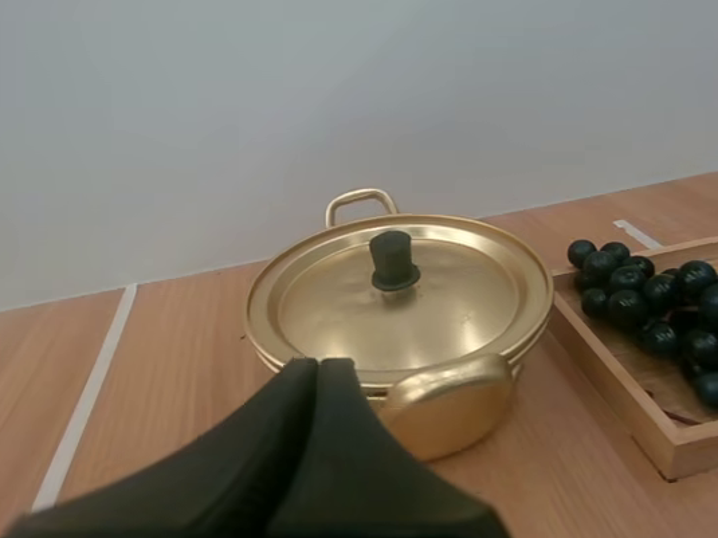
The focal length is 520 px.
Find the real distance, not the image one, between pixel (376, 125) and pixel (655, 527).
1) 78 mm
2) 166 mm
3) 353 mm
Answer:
3)
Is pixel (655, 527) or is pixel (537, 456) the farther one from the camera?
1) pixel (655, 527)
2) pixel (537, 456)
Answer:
2)
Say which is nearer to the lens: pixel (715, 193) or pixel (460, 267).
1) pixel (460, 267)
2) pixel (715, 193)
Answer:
1)
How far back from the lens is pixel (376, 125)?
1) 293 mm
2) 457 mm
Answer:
2)
